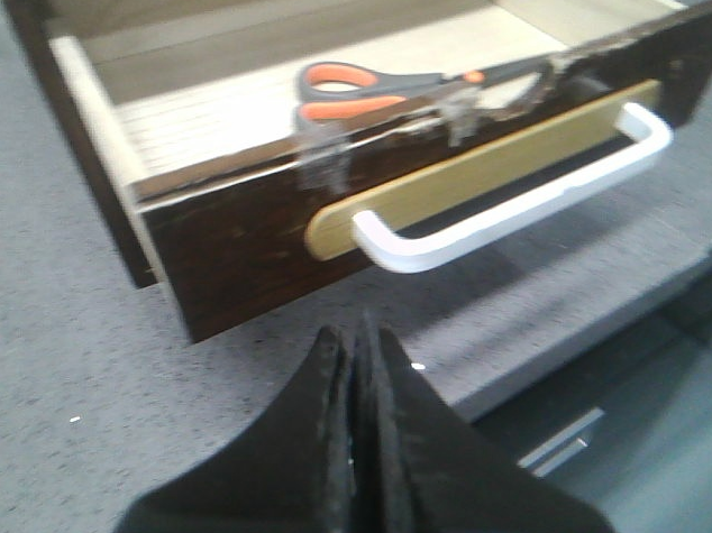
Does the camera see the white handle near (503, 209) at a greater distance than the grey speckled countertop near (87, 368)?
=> No
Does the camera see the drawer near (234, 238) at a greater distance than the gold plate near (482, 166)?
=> No
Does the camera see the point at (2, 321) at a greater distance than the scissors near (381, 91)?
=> Yes
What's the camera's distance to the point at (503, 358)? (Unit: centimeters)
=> About 34.8 cm from the camera.
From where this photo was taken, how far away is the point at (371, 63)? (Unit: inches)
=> It's about 14.3 in away.
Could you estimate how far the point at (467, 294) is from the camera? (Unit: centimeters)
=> Its depth is about 38.2 cm.
